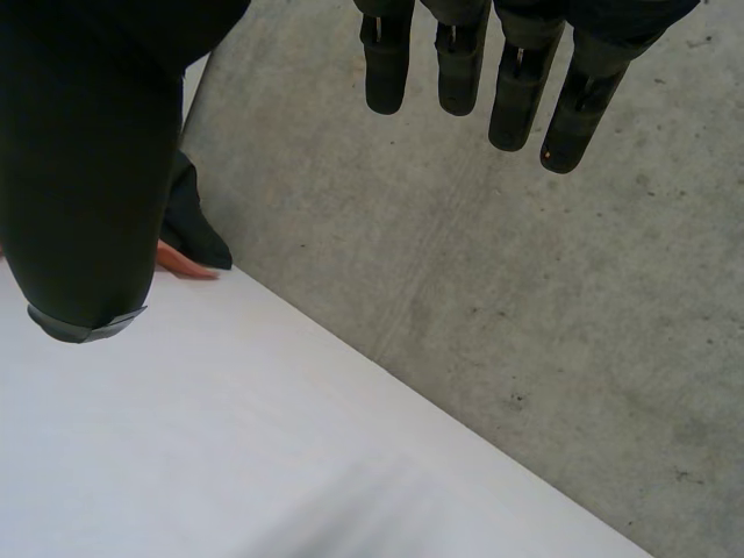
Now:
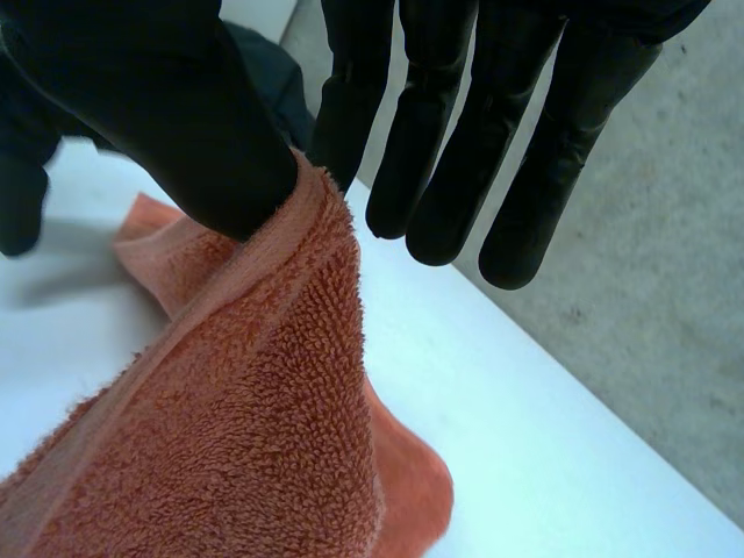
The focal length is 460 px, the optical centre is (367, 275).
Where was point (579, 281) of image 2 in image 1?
[512, 363]
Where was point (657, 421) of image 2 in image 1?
[629, 507]
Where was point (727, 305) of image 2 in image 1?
[662, 365]
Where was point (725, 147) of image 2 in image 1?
[617, 208]
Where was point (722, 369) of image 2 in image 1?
[677, 435]
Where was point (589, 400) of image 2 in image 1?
[552, 497]
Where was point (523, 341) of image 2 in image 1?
[468, 440]
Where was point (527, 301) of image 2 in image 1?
[464, 393]
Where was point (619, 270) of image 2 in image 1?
[549, 345]
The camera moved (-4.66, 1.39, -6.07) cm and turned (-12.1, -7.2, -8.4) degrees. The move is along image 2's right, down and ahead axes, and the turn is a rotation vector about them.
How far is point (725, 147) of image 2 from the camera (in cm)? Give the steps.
In image 1: (617, 208)
Lens distortion: small
With the camera's turn undone = (617, 208) rotated by (12.1, 7.2, 8.4) degrees = (729, 142)
Shift in y = 142 − 147 = -5 px, too small to triangulate
Depth by eye ≈ 56.7 cm
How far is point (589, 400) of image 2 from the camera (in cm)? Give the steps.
In image 1: (552, 497)
Lens distortion: small
With the camera's turn undone = (552, 497) rotated by (12.1, 7.2, 8.4) degrees = (577, 423)
Shift in y = 423 − 400 = 23 px
Pixels from centre = 423 − 275 = 148 px
Depth = (focal length × move down − pixels from centre × move ahead) / shift = (460 × 1.39 − 148 × (-6.07)) / 23 = (639.4 − (-898.36)) / 23 = 1537.76 / 23 = 66.9 cm
